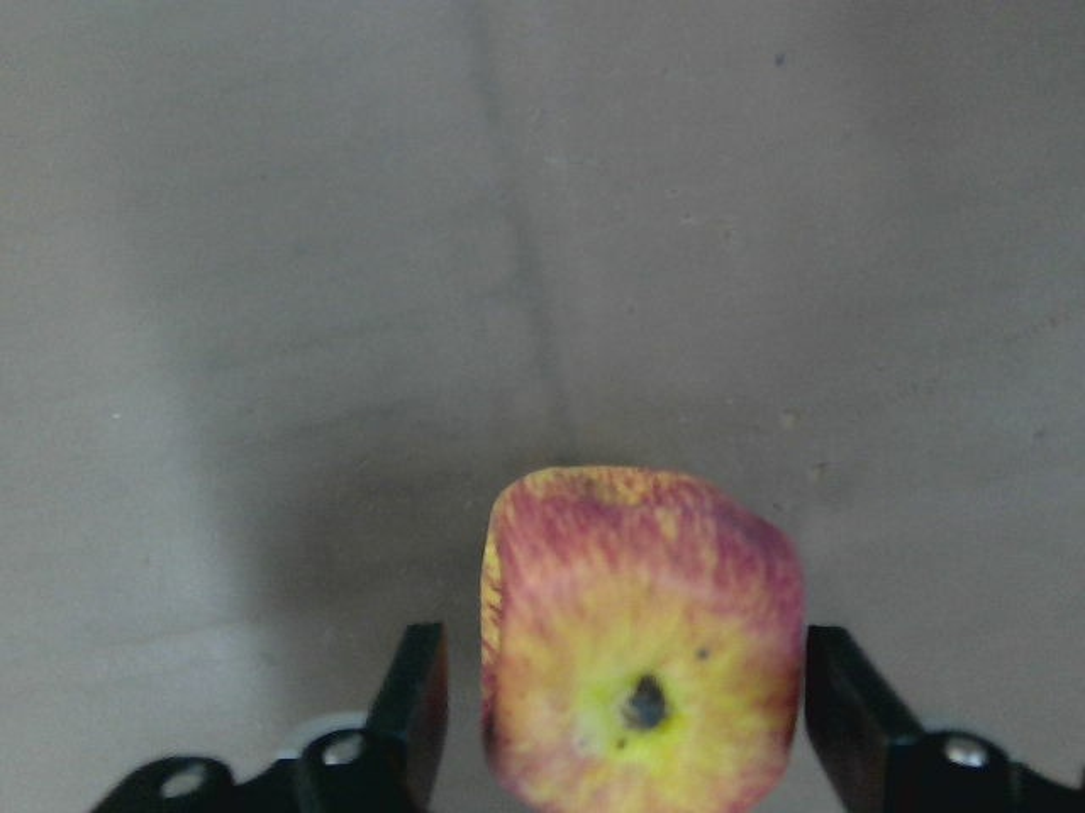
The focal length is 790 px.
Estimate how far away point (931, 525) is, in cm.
18.6
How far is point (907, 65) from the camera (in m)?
0.17
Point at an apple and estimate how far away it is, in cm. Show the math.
Location: (641, 600)
Edge pixels: (482, 639), (802, 639)
Size in pixels = 802 - 482 = 320 px
Physical size ≈ 5.6 cm
Depth = focal length × physical size / size in pixels = 790 × 5.6 / 320 = 13.8 cm
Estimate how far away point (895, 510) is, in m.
0.19
